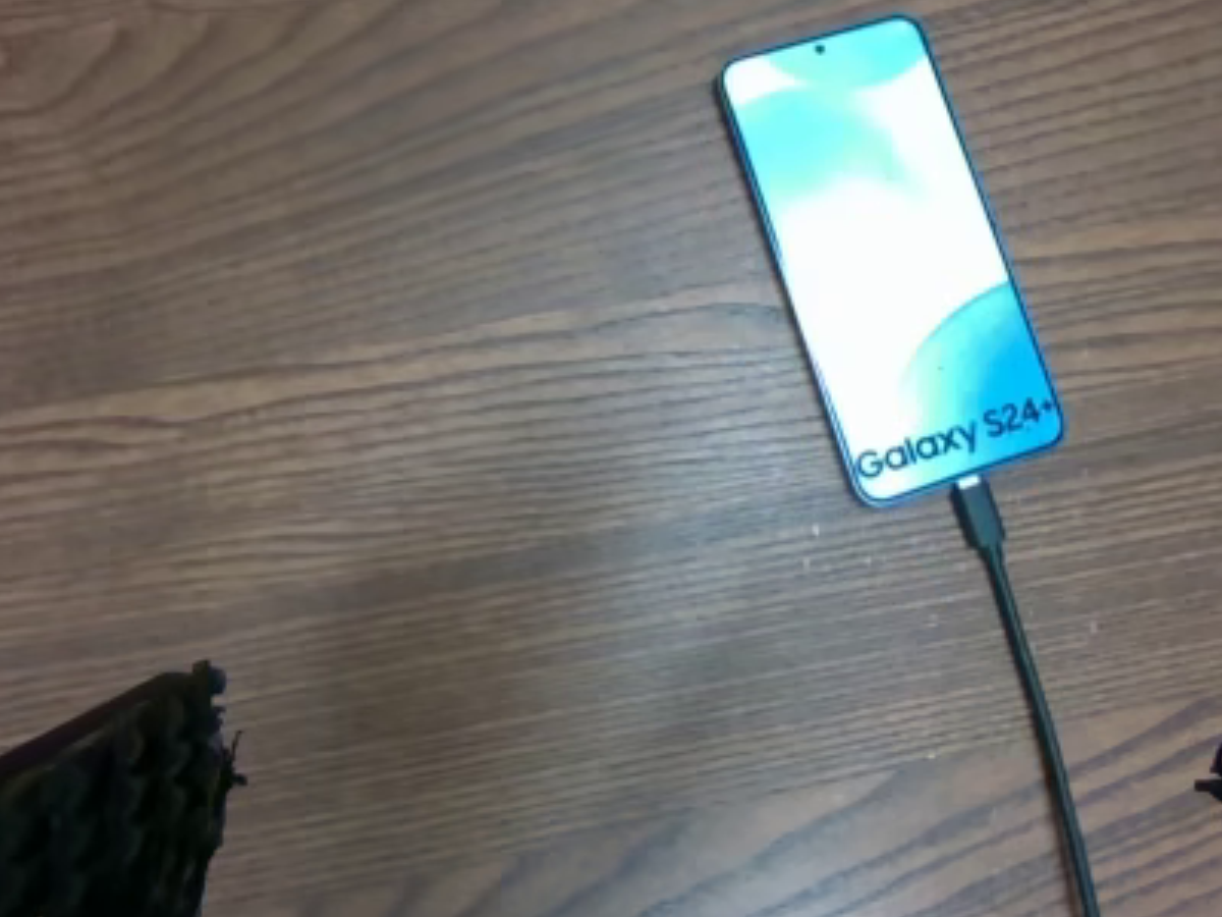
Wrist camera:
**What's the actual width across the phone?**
7.4 cm.

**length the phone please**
15.5 cm.

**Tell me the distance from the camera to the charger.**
32.2 cm.

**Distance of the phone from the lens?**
33.1 cm.

